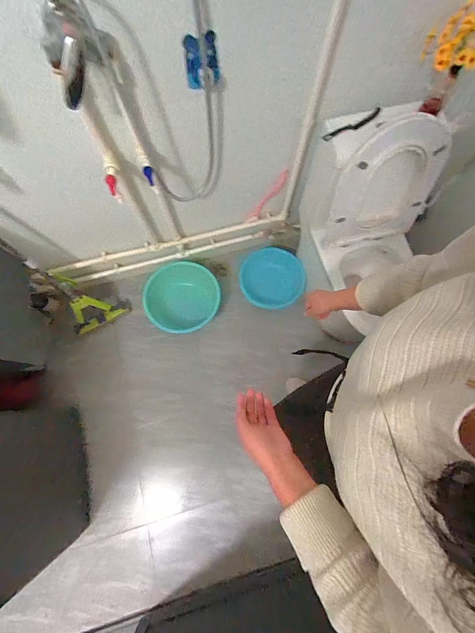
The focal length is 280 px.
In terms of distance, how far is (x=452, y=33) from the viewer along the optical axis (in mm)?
666

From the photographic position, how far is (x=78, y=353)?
1394 millimetres

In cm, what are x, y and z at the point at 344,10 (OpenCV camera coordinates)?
(23.1, -66.5, 60.1)

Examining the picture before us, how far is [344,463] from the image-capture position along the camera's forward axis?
293 millimetres

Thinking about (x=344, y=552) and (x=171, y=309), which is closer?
(x=344, y=552)

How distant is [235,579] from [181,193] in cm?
153.1

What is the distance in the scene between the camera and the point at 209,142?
0.902 meters

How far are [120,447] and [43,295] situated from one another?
0.805 meters

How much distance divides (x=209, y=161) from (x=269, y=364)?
0.918 m

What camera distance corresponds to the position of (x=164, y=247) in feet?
4.167

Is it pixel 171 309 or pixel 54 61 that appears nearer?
pixel 54 61

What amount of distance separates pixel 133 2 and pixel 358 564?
1008 mm

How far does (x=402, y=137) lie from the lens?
0.759m

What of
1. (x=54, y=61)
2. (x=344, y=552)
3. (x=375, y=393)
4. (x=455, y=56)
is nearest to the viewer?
(x=375, y=393)

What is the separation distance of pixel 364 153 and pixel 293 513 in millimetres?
879

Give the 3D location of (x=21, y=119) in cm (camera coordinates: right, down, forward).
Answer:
(-53.1, -48.5, 68.0)

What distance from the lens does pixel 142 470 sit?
124.5 cm

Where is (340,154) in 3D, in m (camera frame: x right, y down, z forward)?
(0.312, -0.492, 0.840)

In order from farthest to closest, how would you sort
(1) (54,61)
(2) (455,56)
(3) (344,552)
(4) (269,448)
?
1. (2) (455,56)
2. (1) (54,61)
3. (4) (269,448)
4. (3) (344,552)

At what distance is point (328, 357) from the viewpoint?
1359 millimetres

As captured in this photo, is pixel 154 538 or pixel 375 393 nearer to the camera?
pixel 375 393

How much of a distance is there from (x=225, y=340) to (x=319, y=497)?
103.9cm

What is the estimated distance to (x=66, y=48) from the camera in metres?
0.527
